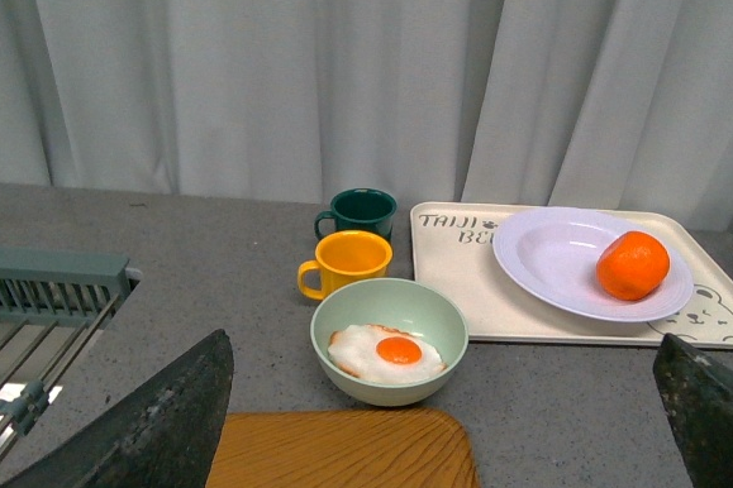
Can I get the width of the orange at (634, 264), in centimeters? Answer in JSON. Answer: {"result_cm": 7.5}
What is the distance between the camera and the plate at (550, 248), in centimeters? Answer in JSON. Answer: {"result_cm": 65.9}
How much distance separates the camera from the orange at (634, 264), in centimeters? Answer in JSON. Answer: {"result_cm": 53.3}
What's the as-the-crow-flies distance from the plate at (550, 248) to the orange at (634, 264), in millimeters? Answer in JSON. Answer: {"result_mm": 137}
